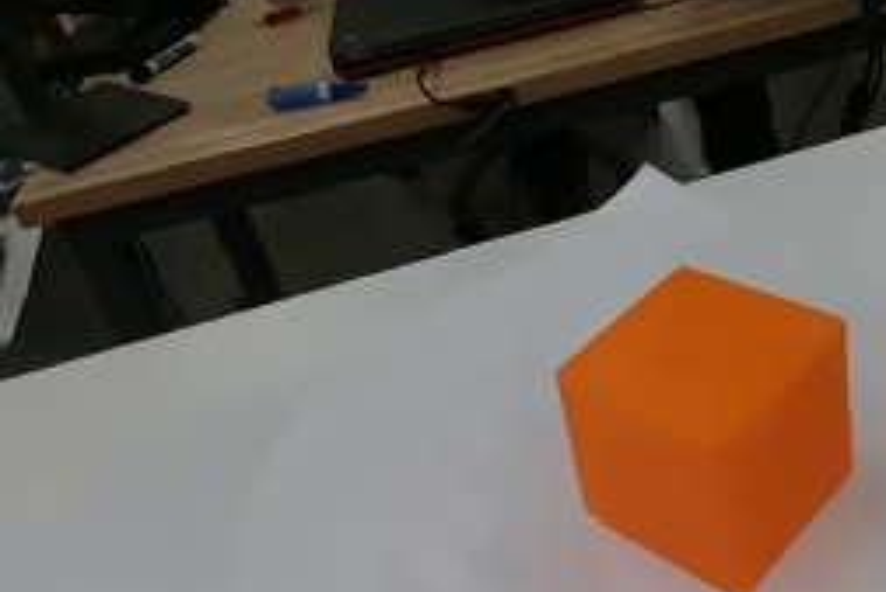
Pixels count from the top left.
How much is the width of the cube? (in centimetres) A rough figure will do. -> 7 centimetres
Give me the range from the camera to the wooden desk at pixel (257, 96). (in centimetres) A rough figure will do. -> 122 centimetres
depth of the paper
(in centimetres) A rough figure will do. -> 30 centimetres
